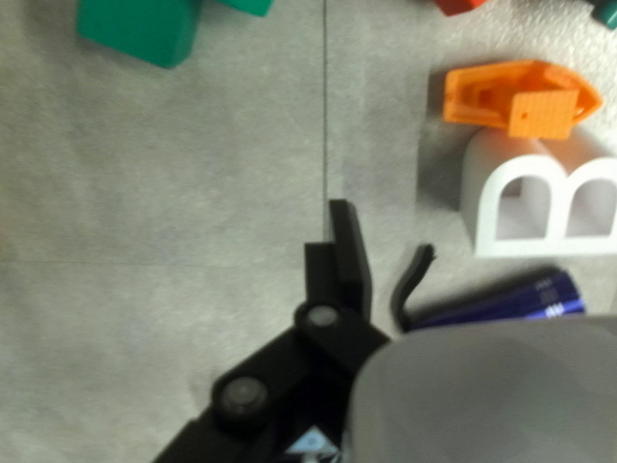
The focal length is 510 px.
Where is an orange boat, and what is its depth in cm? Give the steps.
Location: (542, 112)
Opposite edges: (445, 94), (602, 102)
Span in the image = sqrt((602 - 445)**2 + (102 - 94)**2) = 157 px
Physical span ~ 6.6 cm
Depth = focal length * physical span / span in the image = 510 * 6.6 / 157 = 21.4 cm
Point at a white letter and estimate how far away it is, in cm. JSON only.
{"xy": [559, 247], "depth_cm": 23.0}
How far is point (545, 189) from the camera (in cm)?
22.3
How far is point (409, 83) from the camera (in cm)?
24.1
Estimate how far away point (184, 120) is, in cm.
25.6
